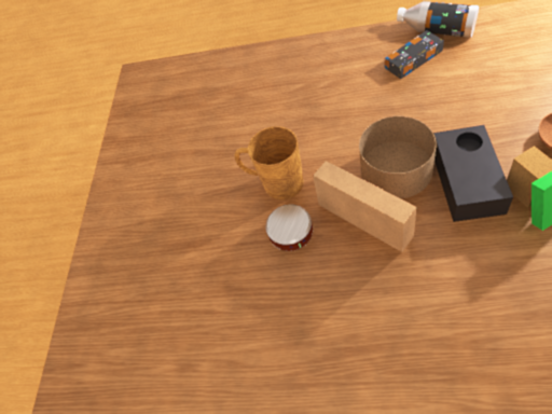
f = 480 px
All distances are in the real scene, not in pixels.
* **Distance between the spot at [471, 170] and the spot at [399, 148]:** 15.9 centimetres
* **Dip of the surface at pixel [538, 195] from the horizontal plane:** 89°
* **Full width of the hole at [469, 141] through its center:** 4.6 centimetres
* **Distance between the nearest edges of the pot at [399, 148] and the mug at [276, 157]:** 11.0 centimetres
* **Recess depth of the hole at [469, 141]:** 1.8 centimetres
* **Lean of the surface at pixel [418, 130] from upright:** 0°
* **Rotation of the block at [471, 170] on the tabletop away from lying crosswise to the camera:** 87°
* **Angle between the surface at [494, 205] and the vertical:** 1°
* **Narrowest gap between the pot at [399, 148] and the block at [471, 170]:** 0.7 centimetres
